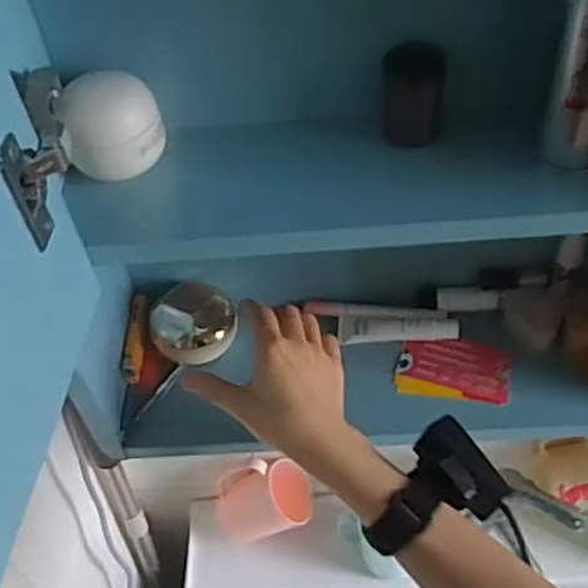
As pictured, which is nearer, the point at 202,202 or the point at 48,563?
the point at 202,202

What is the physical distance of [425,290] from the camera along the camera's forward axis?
0.624 meters

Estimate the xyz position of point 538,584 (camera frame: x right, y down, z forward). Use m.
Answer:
(0.147, 0.175, 0.422)

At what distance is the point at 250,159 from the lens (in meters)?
0.516

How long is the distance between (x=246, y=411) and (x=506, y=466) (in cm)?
43.9

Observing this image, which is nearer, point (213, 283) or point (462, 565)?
point (462, 565)

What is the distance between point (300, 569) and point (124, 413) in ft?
1.421

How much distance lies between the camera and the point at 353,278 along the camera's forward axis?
25.06 inches

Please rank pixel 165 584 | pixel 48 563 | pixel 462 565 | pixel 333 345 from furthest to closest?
pixel 165 584 → pixel 48 563 → pixel 333 345 → pixel 462 565

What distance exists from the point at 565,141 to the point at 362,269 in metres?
0.232

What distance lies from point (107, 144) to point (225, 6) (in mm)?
147

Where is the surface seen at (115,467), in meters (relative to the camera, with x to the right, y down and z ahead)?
(-0.203, 0.197, 0.813)

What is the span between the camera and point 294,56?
1.710ft

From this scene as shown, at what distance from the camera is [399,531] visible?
17.85 inches

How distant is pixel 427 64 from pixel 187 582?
2.314ft

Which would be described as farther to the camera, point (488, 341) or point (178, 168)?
point (488, 341)

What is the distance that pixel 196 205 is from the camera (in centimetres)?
51.5

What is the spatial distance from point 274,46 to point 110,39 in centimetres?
11.5

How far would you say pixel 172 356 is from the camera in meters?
0.606

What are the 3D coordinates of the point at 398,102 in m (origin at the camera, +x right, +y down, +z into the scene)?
(0.068, -0.125, 0.465)

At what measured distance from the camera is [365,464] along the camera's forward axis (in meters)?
0.465

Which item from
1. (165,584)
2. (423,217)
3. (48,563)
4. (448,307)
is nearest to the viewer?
(423,217)

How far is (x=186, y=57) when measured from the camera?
0.514m
